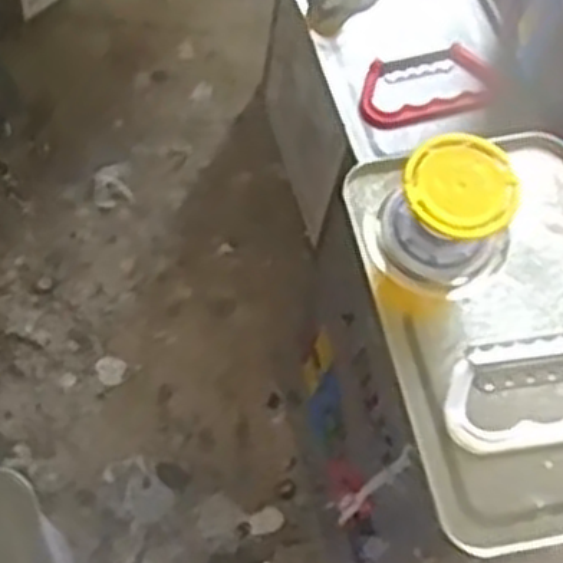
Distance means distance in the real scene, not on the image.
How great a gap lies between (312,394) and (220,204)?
149 millimetres

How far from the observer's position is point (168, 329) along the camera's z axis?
694 mm

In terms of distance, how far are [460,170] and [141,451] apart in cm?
32.6

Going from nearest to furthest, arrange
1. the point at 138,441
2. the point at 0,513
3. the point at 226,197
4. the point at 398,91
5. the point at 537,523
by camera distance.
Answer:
the point at 537,523 < the point at 0,513 < the point at 398,91 < the point at 138,441 < the point at 226,197

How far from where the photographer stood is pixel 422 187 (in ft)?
1.359

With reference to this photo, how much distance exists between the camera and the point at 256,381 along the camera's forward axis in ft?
2.249

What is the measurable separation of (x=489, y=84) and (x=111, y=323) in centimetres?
28.3

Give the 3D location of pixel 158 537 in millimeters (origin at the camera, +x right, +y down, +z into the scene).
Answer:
(-76, 156, 646)

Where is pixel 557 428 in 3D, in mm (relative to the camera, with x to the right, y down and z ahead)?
(106, 56, 428)

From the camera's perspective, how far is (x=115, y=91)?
2.489 feet

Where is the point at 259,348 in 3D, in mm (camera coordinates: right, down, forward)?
(-16, 43, 694)

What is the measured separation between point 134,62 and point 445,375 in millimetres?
432

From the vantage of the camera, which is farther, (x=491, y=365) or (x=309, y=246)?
(x=309, y=246)

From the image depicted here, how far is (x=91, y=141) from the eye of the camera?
0.741 m

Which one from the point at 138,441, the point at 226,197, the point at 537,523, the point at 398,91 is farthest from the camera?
the point at 226,197

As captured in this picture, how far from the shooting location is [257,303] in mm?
706

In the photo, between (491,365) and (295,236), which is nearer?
(491,365)

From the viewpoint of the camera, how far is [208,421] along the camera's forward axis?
2.211 feet

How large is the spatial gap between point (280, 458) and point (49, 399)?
15.2 centimetres

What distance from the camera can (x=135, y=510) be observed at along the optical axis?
0.650 metres

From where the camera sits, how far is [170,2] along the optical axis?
0.797 meters

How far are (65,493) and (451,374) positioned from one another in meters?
0.311
